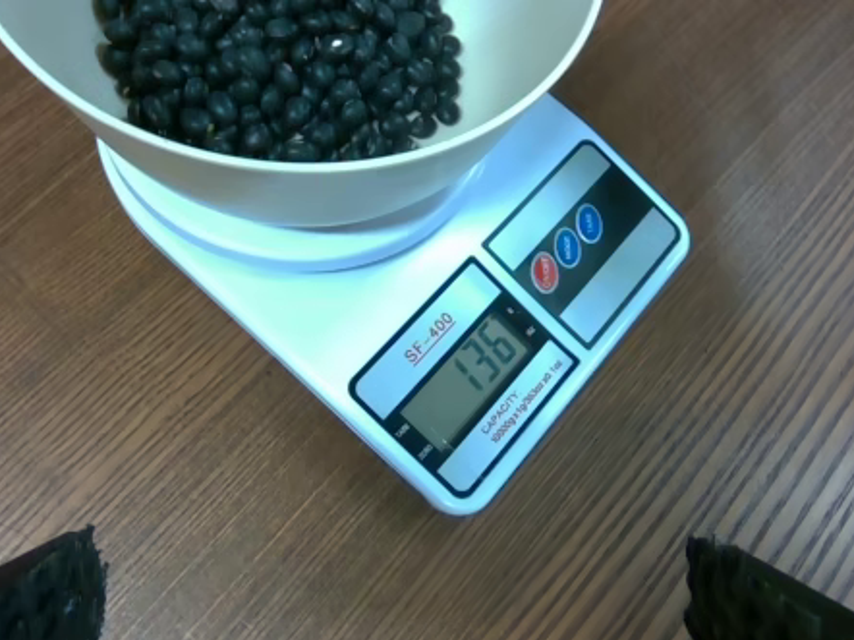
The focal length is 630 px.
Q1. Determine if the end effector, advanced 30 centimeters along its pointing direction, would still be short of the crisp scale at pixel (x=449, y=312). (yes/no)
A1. No.

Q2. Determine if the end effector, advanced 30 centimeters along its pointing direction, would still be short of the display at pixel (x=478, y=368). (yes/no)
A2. No.

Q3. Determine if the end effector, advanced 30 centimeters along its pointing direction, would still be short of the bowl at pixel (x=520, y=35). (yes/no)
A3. No.

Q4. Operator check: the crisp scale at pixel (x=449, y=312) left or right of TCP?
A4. I'm going with right.

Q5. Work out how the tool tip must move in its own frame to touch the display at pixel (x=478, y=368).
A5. Move 2.5 centimeters to the right, 3.1 centimeters down and 12.6 centimeters forward.

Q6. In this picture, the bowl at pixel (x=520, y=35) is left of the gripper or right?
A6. Right, that's it.

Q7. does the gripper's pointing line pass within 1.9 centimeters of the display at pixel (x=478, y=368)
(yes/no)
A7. No.

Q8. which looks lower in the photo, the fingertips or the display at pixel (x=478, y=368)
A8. In the photo, the fingertips appear lower than the display at pixel (x=478, y=368).

